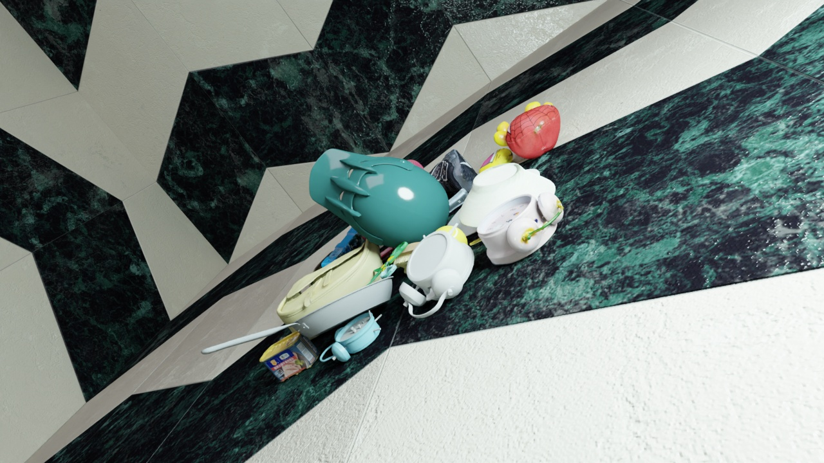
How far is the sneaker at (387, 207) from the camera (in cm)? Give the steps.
Opposite edges: (391, 157), (391, 247)
True size parallel to the image plane ≈ 21.9 cm
Size in the image = 247 − 157 = 90 px
Focal length ≈ 590 px
Depth = focal length × true size ÷ size in the image = 590 × 21.9 ÷ 90 = 143.6 cm
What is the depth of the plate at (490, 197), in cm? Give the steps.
Opposite edges: (448, 223), (539, 170)
True size parallel to the image plane ≈ 21.2 cm
Size in the image = √((539 − 448)² + (223 − 170)²) = 105 px
Depth = focal length × true size ÷ size in the image = 590 × 21.2 ÷ 105 = 119.1 cm
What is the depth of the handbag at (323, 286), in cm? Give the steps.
Opposite edges: (276, 312), (379, 255)
True size parallel to the image plane ≈ 24.3 cm
Size in the image = √((379 − 276)² + (312 − 255)²) = 118 px
Depth = focal length × true size ÷ size in the image = 590 × 24.3 ÷ 118 = 121.5 cm
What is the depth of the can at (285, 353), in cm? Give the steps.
Opposite edges: (269, 369), (312, 343)
True size parallel to the image plane ≈ 9.3 cm
Size in the image = √((312 − 269)² + (369 − 343)²) = 50 px
Depth = focal length × true size ÷ size in the image = 590 × 9.3 ÷ 50 = 109.7 cm
